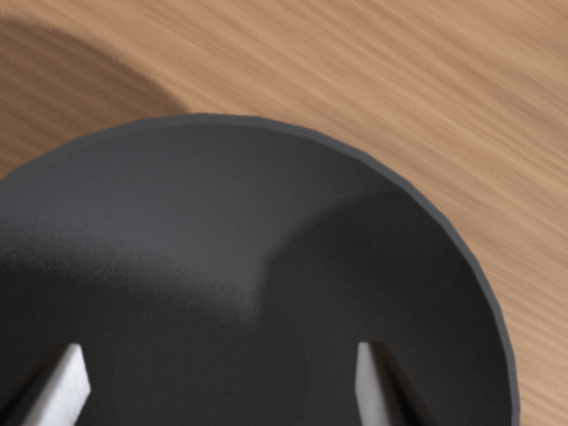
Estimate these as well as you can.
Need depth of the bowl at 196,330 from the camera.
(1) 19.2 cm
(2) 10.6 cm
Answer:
(1) 19.2 cm
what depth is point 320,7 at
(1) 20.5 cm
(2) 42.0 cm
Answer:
(1) 20.5 cm
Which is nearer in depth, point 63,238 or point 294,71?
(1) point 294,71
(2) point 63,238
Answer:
(2) point 63,238
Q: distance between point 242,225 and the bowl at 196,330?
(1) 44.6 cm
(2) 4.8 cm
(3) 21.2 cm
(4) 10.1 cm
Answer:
(2) 4.8 cm
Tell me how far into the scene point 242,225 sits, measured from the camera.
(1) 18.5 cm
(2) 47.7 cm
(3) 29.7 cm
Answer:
(1) 18.5 cm
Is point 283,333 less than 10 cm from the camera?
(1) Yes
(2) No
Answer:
(2) No
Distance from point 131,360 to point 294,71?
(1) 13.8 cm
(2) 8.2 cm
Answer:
(1) 13.8 cm
